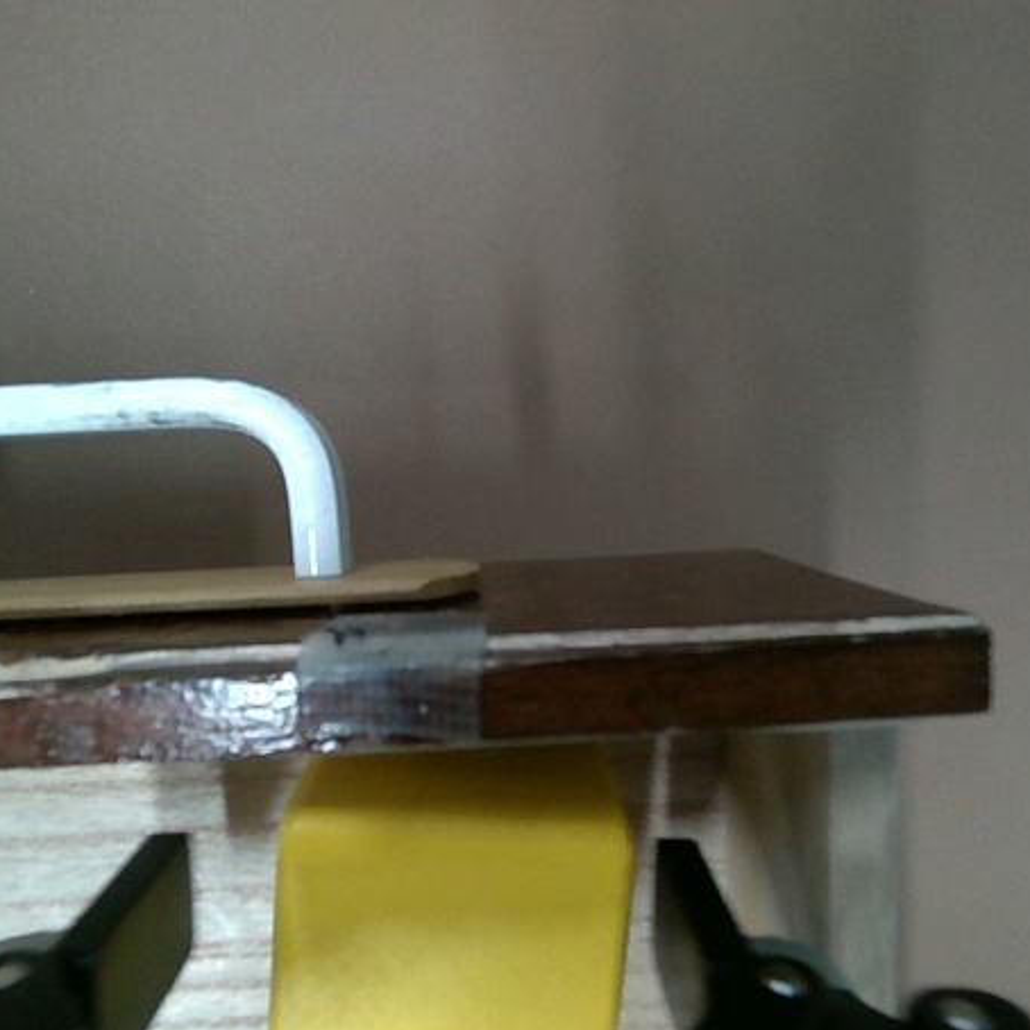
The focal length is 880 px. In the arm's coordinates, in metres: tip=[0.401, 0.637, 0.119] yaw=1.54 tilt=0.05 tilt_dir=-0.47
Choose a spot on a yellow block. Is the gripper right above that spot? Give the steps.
Yellow block: at (454, 883)
Spot straight below the gripper: (431, 867)
Gap right in the image ≈ 0.006 m
Gap up in the image ≈ 0.018 m
Image right, in the arm's axes = (cos(yaw), sin(yaw)) = (cos(1.54), sin(1.54)) = (0.031, 1.000)
Image up, in the arm's axes = (-sin(yaw), cos(yaw)) = (-1.000, 0.031)
Move = gap right * image right + gap up * image up = 0.006 * (0.031, 1.000) + 0.018 * (-1.000, 0.031) = (-0.018, 0.007) m
New position = tip + move = (0.401, 0.637) + (-0.018, 0.007) = (0.383, 0.644) m
Distance to move = sqrt((-0.018)^2 + 0.007^2) = 0.019 m
Lined up (within 0.02 m)? 0.019 < 0.02, so yes
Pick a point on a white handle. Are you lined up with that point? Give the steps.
White handle: at (153, 402)
Spot straight below the gripper: (431, 867)
Gap right in the image ≈ -0.037 m
Gap up in the image ≈ 0.086 m
Image right, in the arm's axes = (cos(yaw), sin(yaw)) = (cos(1.54), sin(1.54)) = (0.031, 1.000)
Image up, in the arm's axes = (-sin(yaw), cos(yaw)) = (-1.000, 0.031)
Move = gap right * image right + gap up * image up = -0.037 * (0.031, 1.000) + 0.086 * (-1.000, 0.031) = (-0.087, -0.034) m
New position = tip + move = (0.401, 0.637) + (-0.087, -0.034) = (0.314, 0.603) m
Distance to move = sqrt((-0.087)^2 + (-0.034)^2) = 0.093 m
Lined up (within 0.02 m)? 0.093 >= 0.02, so no
